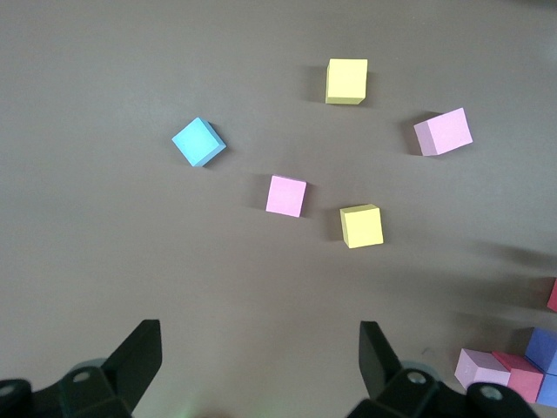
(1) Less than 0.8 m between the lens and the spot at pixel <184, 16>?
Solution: yes
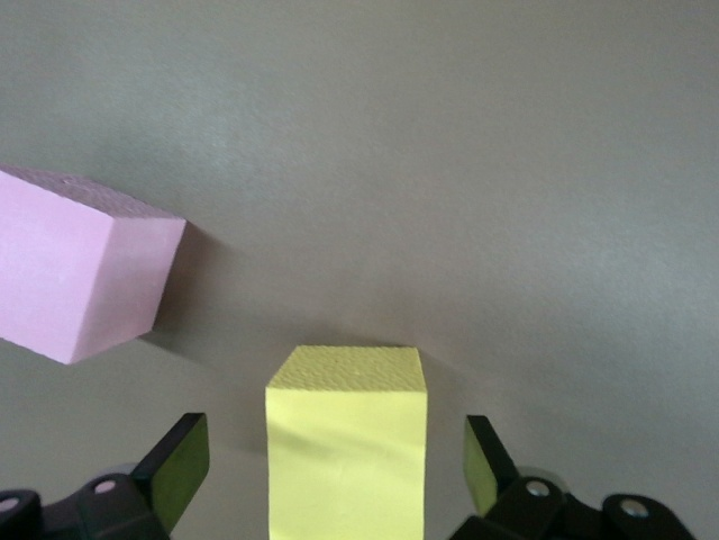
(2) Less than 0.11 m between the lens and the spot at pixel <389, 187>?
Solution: no
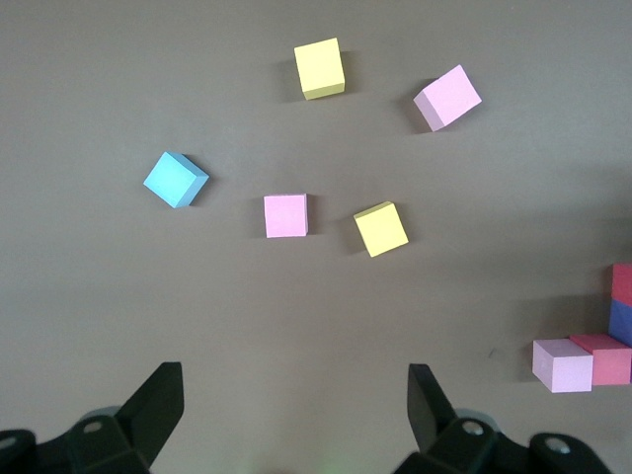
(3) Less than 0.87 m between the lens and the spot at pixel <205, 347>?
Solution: yes
